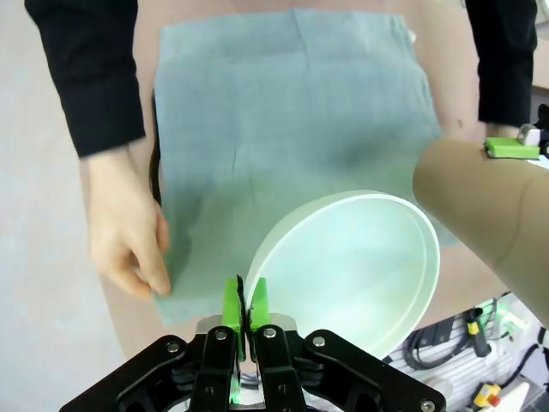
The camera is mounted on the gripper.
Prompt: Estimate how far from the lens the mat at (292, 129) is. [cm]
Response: about 40.9 cm

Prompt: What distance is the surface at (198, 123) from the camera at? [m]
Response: about 0.384 m

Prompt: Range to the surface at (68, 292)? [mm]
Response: about 1013 mm

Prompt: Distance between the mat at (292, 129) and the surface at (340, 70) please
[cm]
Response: about 11.2 cm

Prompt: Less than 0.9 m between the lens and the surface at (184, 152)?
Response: yes

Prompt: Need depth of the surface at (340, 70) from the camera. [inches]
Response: about 15.8 in

